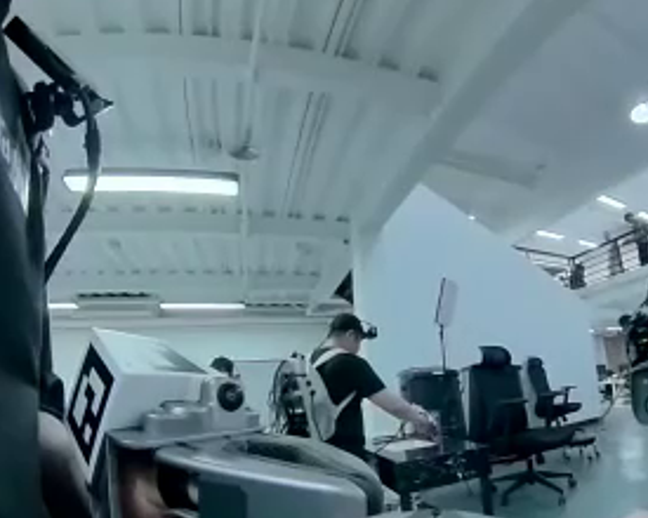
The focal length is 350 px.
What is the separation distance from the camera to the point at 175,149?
271.8 cm

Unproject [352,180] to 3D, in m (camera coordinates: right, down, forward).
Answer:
(0.221, -0.667, 3.112)

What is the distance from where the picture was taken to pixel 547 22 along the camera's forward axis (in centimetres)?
126.8

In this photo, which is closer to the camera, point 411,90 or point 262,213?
point 411,90

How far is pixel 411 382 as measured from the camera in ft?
9.468

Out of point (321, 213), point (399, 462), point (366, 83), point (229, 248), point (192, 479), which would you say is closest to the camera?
point (192, 479)

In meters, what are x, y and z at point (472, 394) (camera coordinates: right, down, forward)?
(1.167, 1.083, 2.558)

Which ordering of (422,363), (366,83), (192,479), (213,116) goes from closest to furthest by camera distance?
(192,479) → (366,83) → (213,116) → (422,363)

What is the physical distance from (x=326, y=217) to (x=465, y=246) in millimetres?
1508

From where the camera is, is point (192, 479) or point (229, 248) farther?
point (229, 248)

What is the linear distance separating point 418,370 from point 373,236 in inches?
52.59

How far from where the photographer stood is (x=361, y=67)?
1.968 meters

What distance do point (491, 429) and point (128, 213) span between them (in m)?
3.782

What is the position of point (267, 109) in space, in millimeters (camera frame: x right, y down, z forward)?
(-385, -952, 2393)

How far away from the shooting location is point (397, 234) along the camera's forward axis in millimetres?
3532

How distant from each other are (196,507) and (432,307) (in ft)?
11.095

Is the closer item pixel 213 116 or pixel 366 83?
pixel 366 83

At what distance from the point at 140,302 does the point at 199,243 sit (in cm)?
161.6

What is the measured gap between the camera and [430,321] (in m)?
3.273

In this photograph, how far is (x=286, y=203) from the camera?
3492mm

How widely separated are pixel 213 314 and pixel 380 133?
3.729 meters

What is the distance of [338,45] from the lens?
1.911m

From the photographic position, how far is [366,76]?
6.439ft
